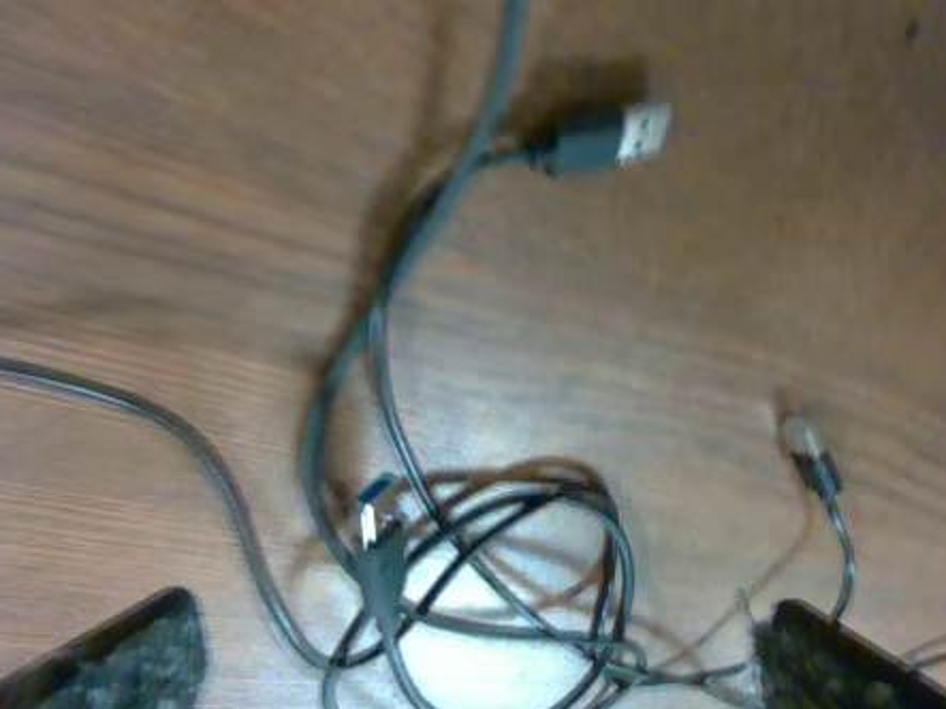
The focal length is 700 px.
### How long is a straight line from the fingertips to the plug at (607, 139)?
around 11.1 cm

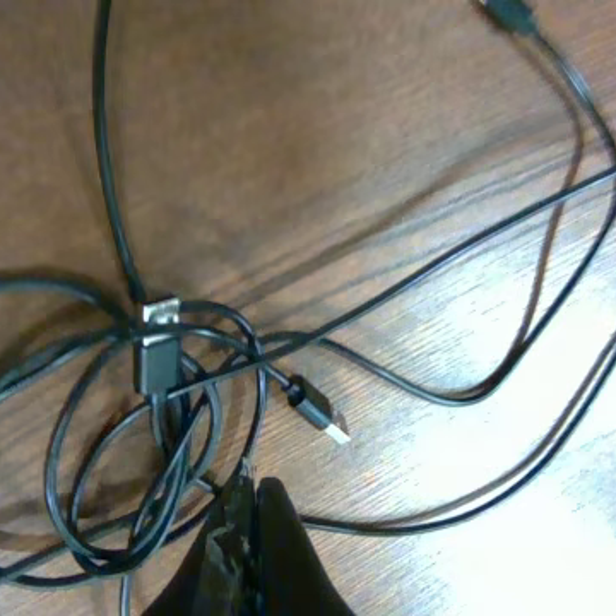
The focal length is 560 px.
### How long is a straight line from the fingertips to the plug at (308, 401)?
around 10.3 cm

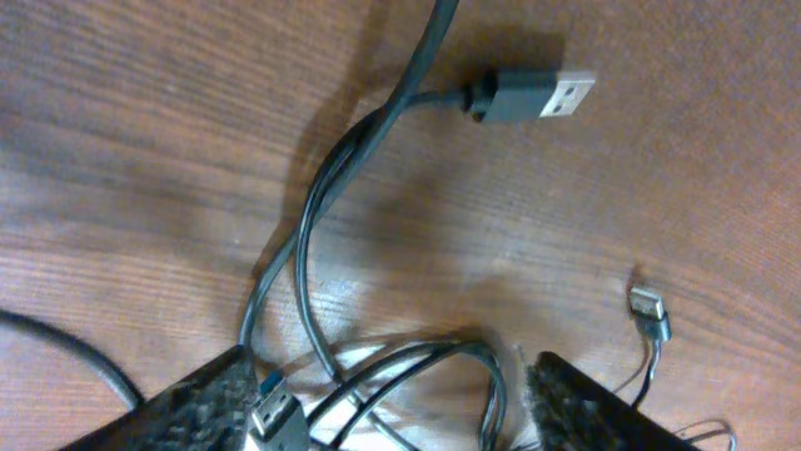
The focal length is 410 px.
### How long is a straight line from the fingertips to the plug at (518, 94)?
around 7.3 cm

